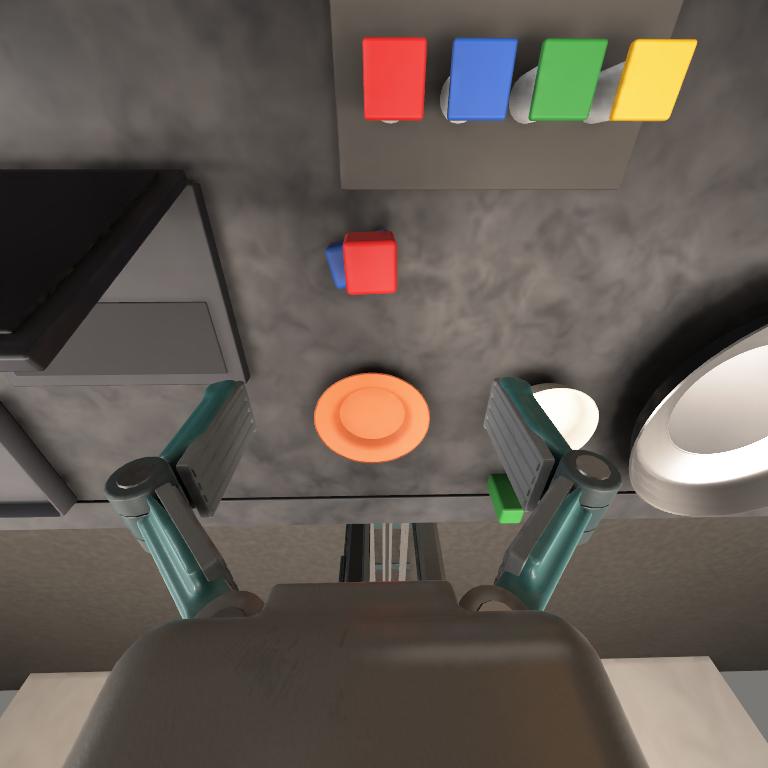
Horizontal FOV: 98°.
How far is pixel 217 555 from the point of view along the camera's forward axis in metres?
0.073

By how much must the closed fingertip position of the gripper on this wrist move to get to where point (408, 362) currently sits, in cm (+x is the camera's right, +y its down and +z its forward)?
(3.2, -3.0, 21.6)

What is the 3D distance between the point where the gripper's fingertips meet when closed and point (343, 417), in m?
0.254

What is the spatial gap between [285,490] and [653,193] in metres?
0.506

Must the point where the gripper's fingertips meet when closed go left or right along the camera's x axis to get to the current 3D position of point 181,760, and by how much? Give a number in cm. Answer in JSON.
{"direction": "left", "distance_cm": 1.7}

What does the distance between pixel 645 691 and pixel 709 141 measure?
4.515 meters

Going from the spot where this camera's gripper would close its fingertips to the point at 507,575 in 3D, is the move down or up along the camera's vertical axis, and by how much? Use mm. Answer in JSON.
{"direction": "down", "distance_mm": 35}

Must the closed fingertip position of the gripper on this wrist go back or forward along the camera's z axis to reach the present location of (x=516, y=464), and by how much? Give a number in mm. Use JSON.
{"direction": "back", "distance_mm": 26}

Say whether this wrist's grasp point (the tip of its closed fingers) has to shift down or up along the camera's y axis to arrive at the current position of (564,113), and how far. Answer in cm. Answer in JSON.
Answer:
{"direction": "up", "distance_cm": 16.3}

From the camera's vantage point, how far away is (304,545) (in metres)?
2.022

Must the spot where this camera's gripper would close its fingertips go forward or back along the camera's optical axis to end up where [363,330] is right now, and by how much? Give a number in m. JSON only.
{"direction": "forward", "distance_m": 0.195}

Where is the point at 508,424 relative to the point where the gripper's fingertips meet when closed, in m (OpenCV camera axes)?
(0.050, 0.007, -0.019)

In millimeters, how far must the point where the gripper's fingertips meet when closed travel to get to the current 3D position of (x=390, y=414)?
250

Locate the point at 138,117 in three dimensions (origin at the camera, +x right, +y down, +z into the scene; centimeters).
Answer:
(-17.6, -19.1, 23.7)

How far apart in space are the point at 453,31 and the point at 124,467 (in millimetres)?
298

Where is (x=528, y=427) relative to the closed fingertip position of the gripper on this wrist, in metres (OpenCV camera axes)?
(0.051, 0.006, -0.031)

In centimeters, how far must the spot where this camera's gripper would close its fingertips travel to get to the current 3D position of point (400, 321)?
20.4

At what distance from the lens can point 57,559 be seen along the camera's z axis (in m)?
2.051

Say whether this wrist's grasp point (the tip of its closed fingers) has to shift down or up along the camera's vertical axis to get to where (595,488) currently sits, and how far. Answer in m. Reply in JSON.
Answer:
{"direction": "down", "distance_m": 0.019}

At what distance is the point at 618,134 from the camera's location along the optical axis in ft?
0.792
